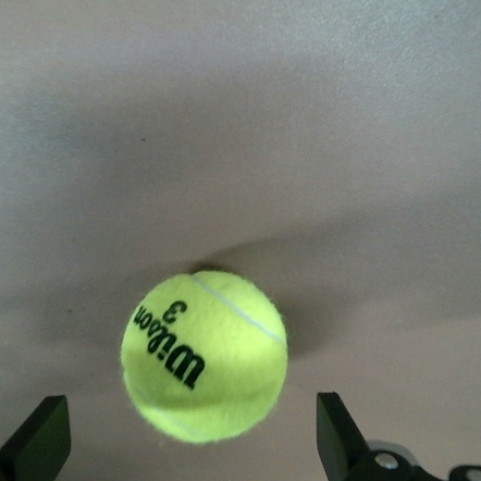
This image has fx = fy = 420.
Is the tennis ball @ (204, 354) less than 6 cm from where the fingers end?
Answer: Yes
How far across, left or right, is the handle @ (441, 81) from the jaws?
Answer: Not visible
